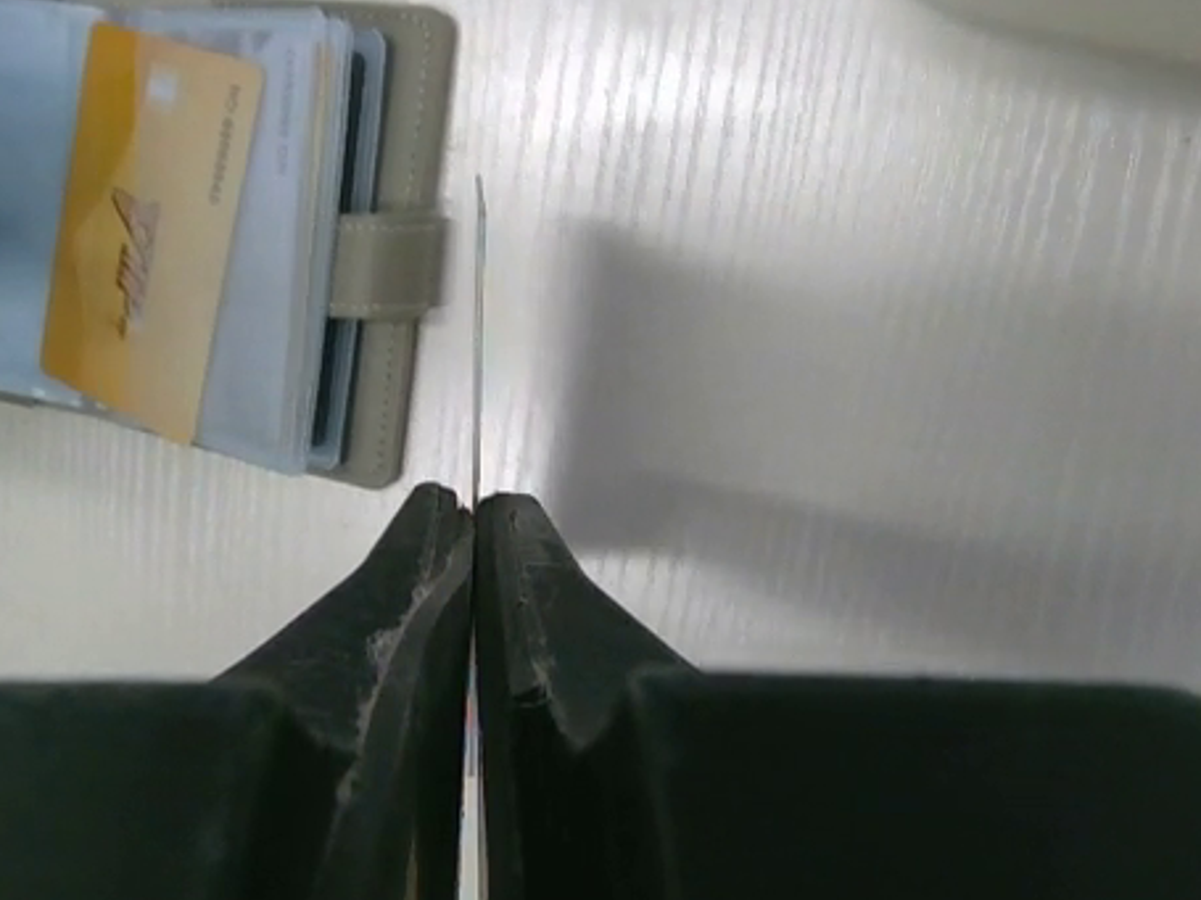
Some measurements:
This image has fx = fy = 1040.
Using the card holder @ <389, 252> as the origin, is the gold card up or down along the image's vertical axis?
up
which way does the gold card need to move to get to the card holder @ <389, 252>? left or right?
right
